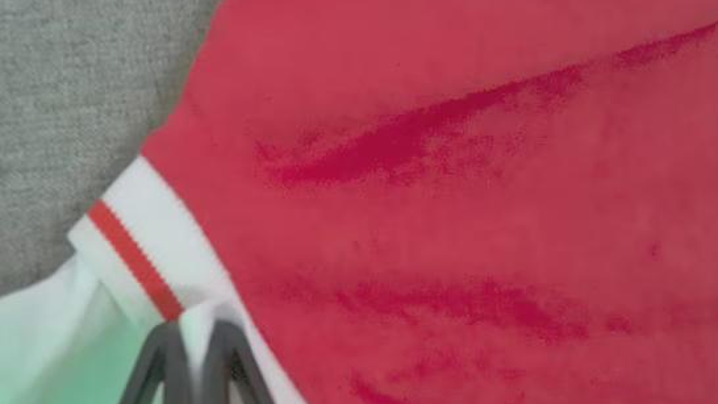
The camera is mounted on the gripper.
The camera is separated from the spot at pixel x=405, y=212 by 14.9 cm.
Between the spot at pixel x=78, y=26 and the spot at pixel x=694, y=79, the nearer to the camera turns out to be the spot at pixel x=78, y=26.
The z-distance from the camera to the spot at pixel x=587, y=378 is 16.4 cm.
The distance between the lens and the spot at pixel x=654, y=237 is 18.2 cm.
